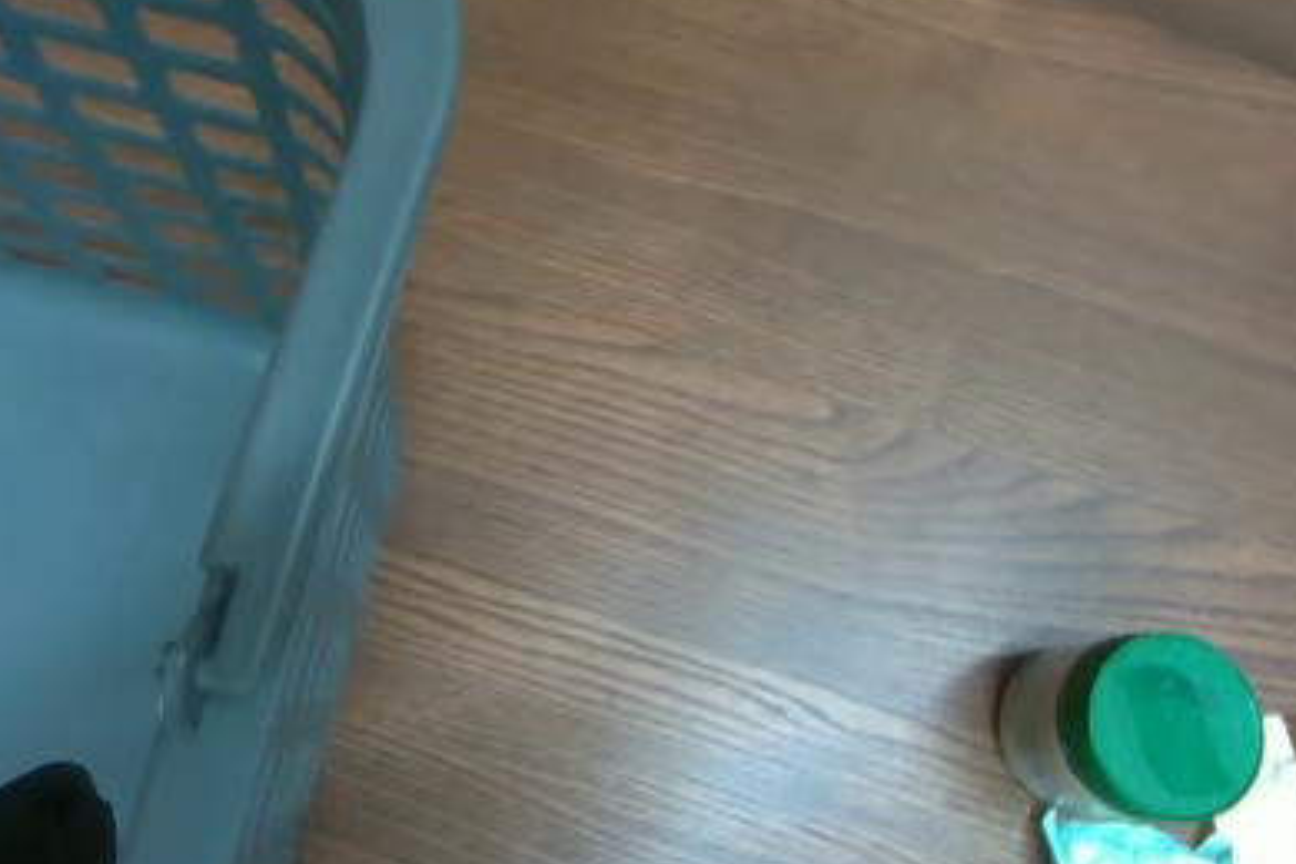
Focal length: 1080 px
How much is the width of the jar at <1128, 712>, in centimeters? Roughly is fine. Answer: Around 6 cm
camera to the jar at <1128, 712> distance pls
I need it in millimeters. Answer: Around 376 mm
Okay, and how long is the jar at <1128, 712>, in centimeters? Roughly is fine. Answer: Around 10 cm
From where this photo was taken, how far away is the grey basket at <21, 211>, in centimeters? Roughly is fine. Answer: Around 38 cm
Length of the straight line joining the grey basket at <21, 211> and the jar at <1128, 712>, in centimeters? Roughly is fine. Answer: Around 43 cm
